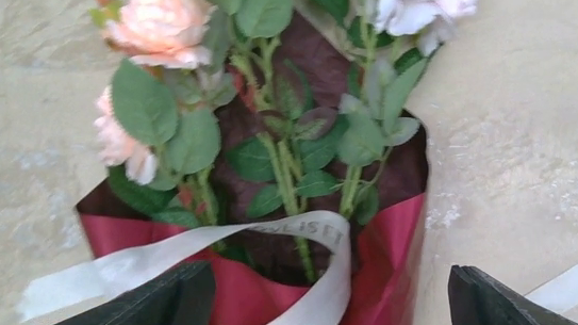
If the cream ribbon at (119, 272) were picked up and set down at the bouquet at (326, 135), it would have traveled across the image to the right.
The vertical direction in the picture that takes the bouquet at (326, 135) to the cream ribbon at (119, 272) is down.
